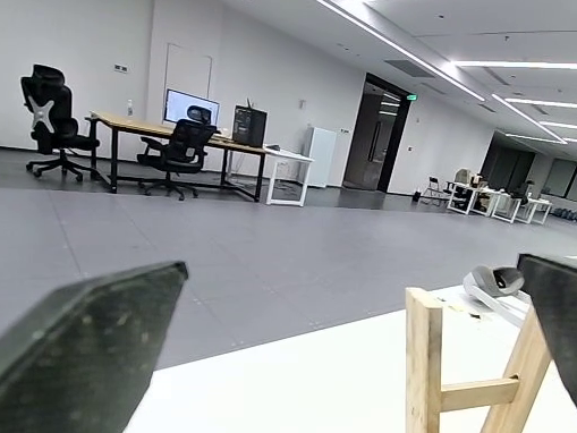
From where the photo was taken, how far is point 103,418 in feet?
0.217

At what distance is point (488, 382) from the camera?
0.972ft

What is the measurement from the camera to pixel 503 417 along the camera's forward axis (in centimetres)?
31.0

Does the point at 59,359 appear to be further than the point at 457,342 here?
No

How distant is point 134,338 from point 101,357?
0.010m

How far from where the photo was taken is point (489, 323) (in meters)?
0.772

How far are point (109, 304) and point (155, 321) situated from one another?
1.7cm

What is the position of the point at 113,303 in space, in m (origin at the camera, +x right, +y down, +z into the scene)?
(-0.033, 0.017, 0.070)

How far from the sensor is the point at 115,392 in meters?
0.069

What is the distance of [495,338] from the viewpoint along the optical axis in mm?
704

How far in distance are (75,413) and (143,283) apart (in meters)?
0.027

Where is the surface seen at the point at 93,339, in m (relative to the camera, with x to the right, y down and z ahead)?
(-0.034, 0.022, 0.065)

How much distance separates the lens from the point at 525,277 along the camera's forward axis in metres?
0.086

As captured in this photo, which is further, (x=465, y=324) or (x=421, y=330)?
(x=465, y=324)

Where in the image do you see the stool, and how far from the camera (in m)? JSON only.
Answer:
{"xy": [425, 407], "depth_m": 0.271}

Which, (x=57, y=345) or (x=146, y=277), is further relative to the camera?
(x=146, y=277)

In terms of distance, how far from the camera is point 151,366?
8.1 cm
